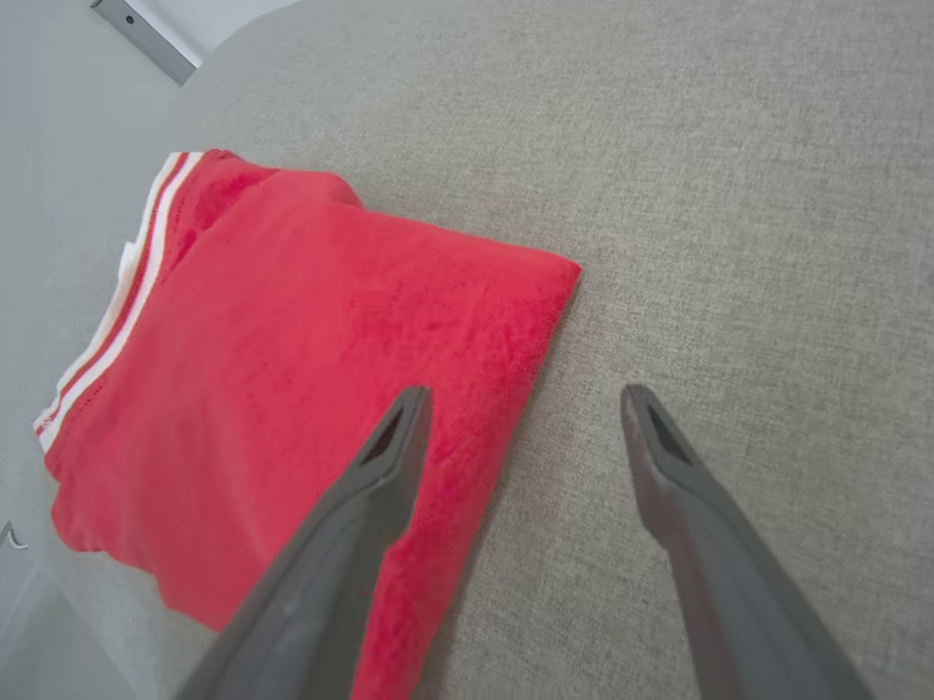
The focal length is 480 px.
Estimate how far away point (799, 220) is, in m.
0.14
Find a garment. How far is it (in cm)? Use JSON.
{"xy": [308, 361], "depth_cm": 14.9}
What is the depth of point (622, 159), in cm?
17.2
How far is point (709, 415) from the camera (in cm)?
12.7
